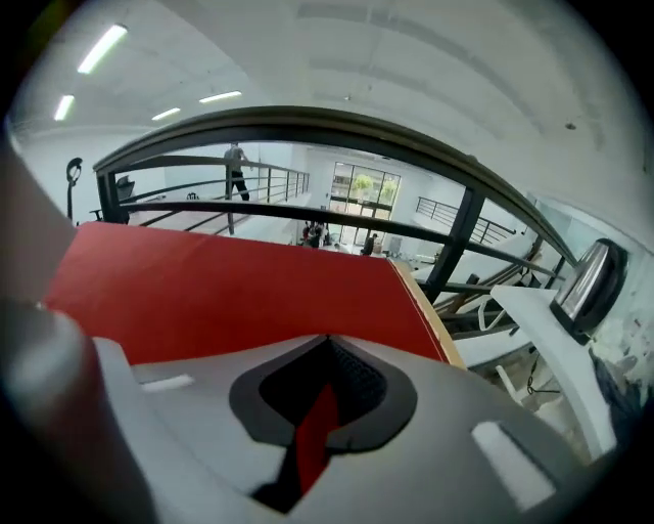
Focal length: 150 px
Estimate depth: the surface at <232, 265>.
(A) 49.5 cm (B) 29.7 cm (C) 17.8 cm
C

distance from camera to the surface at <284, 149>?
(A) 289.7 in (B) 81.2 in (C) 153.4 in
C

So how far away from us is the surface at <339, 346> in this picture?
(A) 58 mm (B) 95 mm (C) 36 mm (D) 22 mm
B

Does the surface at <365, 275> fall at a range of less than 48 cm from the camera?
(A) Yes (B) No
A

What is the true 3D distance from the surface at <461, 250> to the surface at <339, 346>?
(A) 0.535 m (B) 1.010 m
A

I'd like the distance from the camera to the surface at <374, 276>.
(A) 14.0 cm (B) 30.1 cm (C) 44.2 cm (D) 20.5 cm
D

